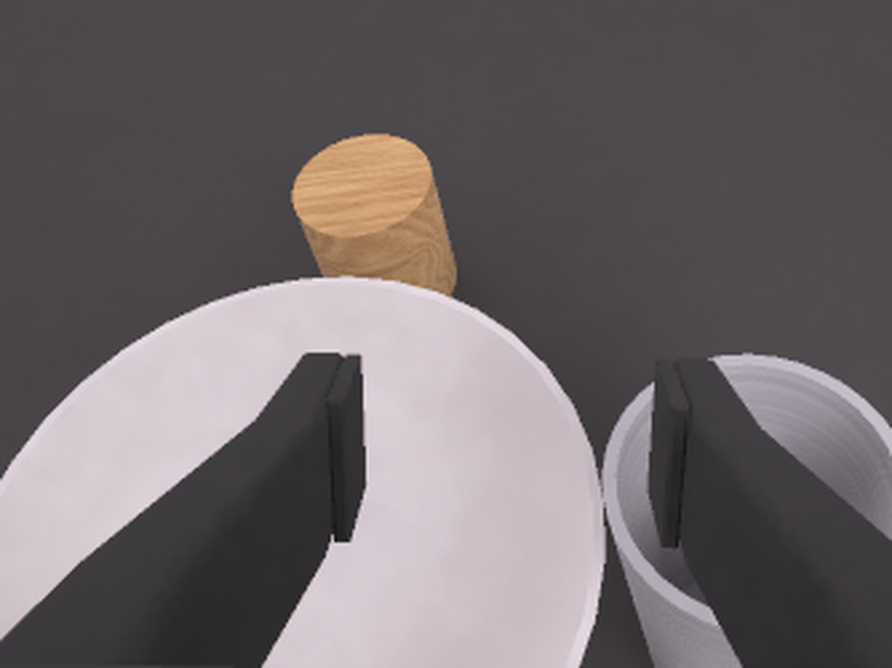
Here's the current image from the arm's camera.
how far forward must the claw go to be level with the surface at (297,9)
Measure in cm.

42.0 cm.

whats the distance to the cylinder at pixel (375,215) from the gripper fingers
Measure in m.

0.210 m.

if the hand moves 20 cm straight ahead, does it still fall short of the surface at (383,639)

No.

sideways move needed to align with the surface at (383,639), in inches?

Left: 1.5 in.

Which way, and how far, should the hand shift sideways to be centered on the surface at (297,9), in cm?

Left: 11.9 cm.

